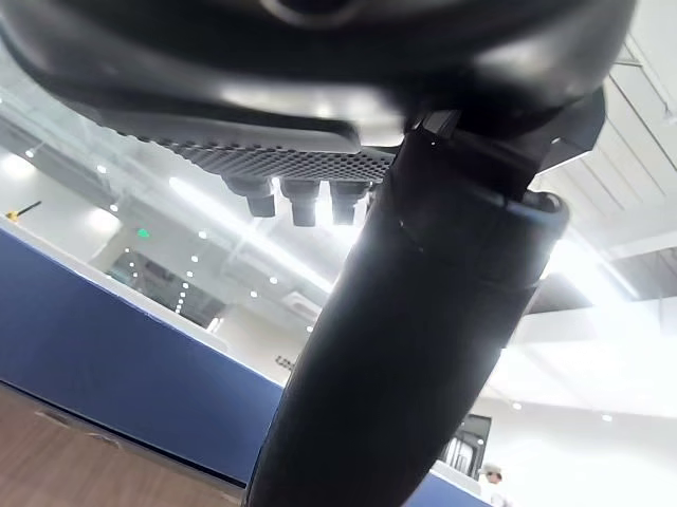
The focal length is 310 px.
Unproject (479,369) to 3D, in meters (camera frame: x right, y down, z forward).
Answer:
(0.022, 0.017, 0.054)

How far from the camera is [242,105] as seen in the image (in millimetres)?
46

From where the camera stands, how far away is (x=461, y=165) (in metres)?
0.05

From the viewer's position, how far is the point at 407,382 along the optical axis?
5.2 centimetres

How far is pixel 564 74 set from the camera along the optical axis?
43 millimetres

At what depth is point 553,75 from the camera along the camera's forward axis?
0.04m

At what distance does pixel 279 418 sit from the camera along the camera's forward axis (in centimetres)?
6.2

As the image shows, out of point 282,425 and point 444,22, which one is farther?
point 282,425

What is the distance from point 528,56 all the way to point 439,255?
0.090 feet

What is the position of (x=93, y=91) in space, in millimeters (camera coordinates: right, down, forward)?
(-36, -25, 44)

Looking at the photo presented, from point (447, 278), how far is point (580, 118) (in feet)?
0.12

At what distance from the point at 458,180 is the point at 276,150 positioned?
3.9 cm

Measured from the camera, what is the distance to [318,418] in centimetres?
5.5

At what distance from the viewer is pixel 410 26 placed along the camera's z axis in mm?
36

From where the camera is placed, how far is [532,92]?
0.144 ft

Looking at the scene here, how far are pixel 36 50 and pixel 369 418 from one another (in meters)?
0.07

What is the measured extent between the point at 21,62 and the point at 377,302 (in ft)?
0.20

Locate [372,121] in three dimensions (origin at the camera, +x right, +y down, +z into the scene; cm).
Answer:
(0.3, -2.4, 5.1)

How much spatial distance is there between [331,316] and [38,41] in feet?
0.18

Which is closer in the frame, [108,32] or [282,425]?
[108,32]
